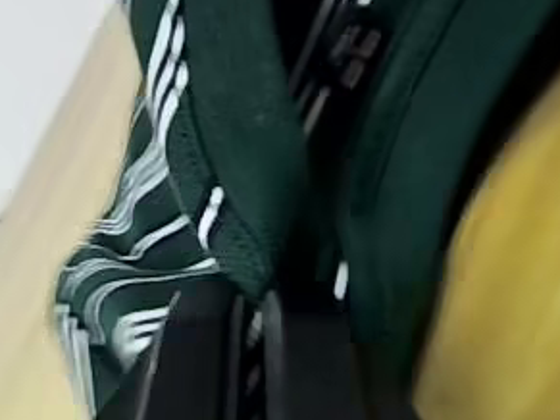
Between pixel 251,131 and pixel 470,95, the one closer to the camera is pixel 251,131.
Along the camera's viewing axis, pixel 476,297 is 12.2cm out.
Relative to the camera, pixel 424,68 sits at a depth of 12.4cm.
Pixel 466,43 lies at roughly 12.3cm from the camera.
